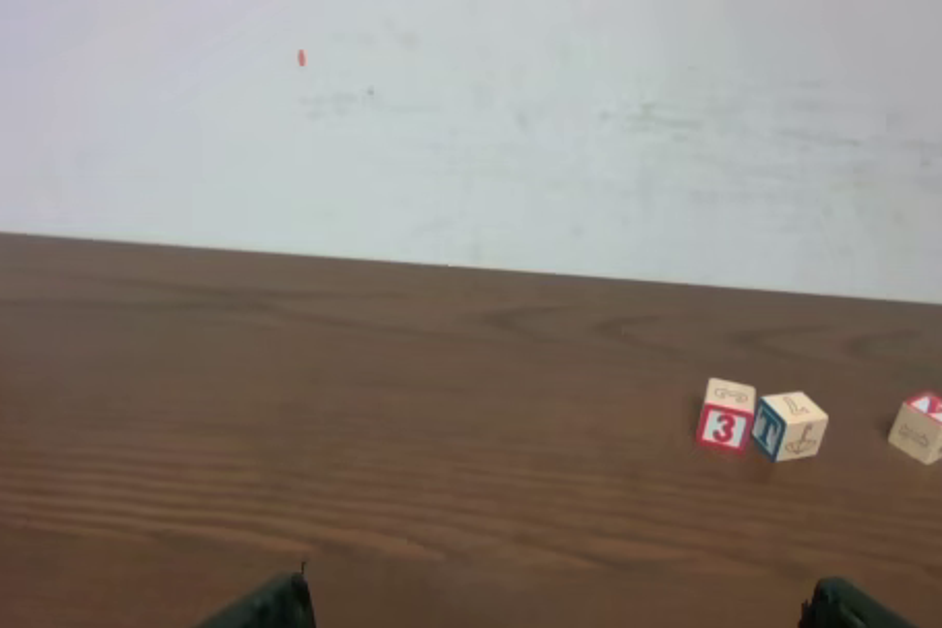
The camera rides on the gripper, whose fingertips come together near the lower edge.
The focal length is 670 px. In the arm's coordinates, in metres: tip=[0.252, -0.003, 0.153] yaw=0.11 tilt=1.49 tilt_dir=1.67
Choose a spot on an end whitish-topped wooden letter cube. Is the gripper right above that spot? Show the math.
End whitish-topped wooden letter cube: pixel (732, 399)
Going straight down, the gripper lands: below the image
Gap right in the image ≈ 0.114 m
Gap up in the image ≈ 0.269 m
Image right, in the arm's axes = (cos(yaw), sin(yaw)) = (cos(0.11), sin(0.11)) = (0.994, 0.110)
Image up, in the arm's axes = (-sin(yaw), cos(yaw)) = (-0.110, 0.994)
Move = gap right · image right + gap up · image up = 0.114 · (0.994, 0.110) + 0.269 · (-0.110, 0.994) = (0.084, 0.280) m
Goal = tip + move = (0.252, -0.003) + (0.084, 0.280) = (0.336, 0.277) m
Length of the move = √(0.084² + 0.280²) = 0.292 m
Lined up (within 0.02 m)? 0.292 ≥ 0.02, so no
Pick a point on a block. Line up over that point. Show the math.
Block: pixel (792, 420)
Going straight down, the gripper lands: below the image
Gap right in the image ≈ 0.147 m
Gap up in the image ≈ 0.254 m
Image right, in the arm's axes = (cos(yaw), sin(yaw)) = (cos(0.11), sin(0.11)) = (0.994, 0.110)
Image up, in the arm's axes = (-sin(yaw), cos(yaw)) = (-0.110, 0.994)
Move = gap right · image right + gap up · image up = 0.147 · (0.994, 0.110) + 0.254 · (-0.110, 0.994) = (0.118, 0.269) m
Goal = tip + move = (0.252, -0.003) + (0.118, 0.269) = (0.370, 0.266) m
Length of the move = √(0.118² + 0.269²) = 0.294 m
Lined up to begin with (within 0.02 m)? 0.294 ≥ 0.02, so no
